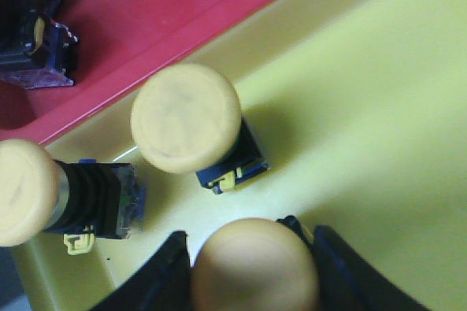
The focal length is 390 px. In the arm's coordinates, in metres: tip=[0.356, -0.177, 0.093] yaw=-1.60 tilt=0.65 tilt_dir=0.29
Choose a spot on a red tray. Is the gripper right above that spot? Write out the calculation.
Red tray: pixel (137, 24)
Spot straight below the gripper: (259, 259)
Error right in the image ≈ -0.085 m
Error up in the image ≈ 0.134 m
Image right, in the arm's axes = (cos(yaw), sin(yaw)) = (cos(-1.60), sin(-1.60)) = (-0.029, -1.000)
Image up, in the arm's axes = (-sin(yaw), cos(yaw)) = (1.000, -0.029)
Move = error right * image right + error up * image up = -0.085 * (-0.029, -1.000) + 0.134 * (1.000, -0.029) = (0.136, 0.081) m
New position = tip + move = (0.356, -0.177) + (0.136, 0.081) = (0.492, -0.096) m
Length of the move = sqrt(0.136^2 + 0.081^2) = 0.158 m
Lined up (within 0.02 m)? 0.158 >= 0.02, so no
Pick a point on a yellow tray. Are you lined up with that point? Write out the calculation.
Yellow tray: pixel (366, 75)
Spot straight below the gripper: (259, 259)
Error right in the image ≈ 0.041 m
Error up in the image ≈ 0.087 m
Image right, in the arm's axes = (cos(yaw), sin(yaw)) = (cos(-1.60), sin(-1.60)) = (-0.029, -1.000)
Image up, in the arm's axes = (-sin(yaw), cos(yaw)) = (1.000, -0.029)
Move = error right * image right + error up * image up = 0.041 * (-0.029, -1.000) + 0.087 * (1.000, -0.029) = (0.086, -0.044) m
New position = tip + move = (0.356, -0.177) + (0.086, -0.044) = (0.442, -0.221) m
Length of the move = sqrt(0.086^2 + (-0.044)^2) = 0.097 m
Lined up (within 0.02 m)? 0.097 >= 0.02, so no
